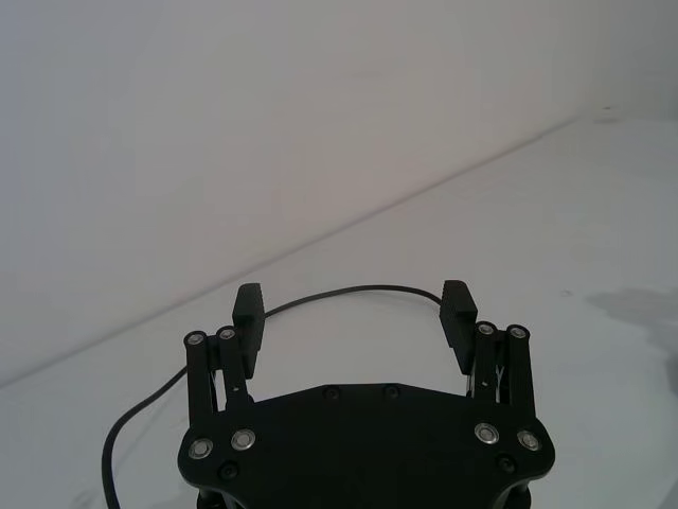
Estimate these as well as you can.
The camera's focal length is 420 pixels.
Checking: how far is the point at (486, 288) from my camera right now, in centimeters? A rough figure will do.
~36 cm

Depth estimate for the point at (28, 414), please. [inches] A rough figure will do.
~14 in

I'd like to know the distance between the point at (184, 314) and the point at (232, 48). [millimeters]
~265 mm

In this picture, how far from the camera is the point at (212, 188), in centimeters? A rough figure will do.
~42 cm

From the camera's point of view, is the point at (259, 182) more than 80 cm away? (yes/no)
no

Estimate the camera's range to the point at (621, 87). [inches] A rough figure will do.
~30 in

